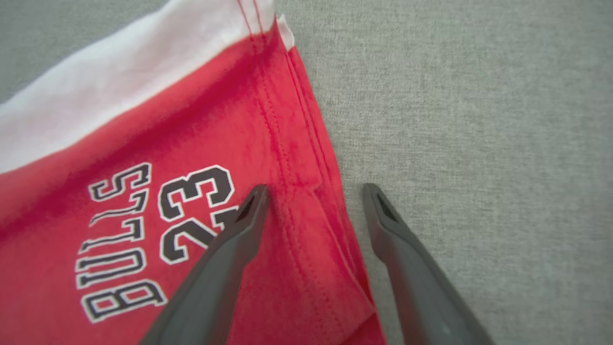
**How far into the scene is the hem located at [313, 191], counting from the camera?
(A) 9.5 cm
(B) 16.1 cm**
(A) 9.5 cm

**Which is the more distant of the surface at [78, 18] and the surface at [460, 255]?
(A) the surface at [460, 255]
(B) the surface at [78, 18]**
(B) the surface at [78, 18]

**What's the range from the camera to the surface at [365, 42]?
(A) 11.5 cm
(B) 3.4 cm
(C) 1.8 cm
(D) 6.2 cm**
(A) 11.5 cm

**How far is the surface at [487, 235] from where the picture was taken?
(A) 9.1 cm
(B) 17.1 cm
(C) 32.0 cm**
(A) 9.1 cm

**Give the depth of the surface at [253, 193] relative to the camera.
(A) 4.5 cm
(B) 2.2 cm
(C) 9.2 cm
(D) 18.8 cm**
(C) 9.2 cm

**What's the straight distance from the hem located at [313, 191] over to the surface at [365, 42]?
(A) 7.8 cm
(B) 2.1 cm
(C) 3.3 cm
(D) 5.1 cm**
(A) 7.8 cm

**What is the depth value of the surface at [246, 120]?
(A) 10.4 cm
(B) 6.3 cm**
(A) 10.4 cm

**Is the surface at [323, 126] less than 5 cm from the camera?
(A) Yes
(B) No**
(B) No

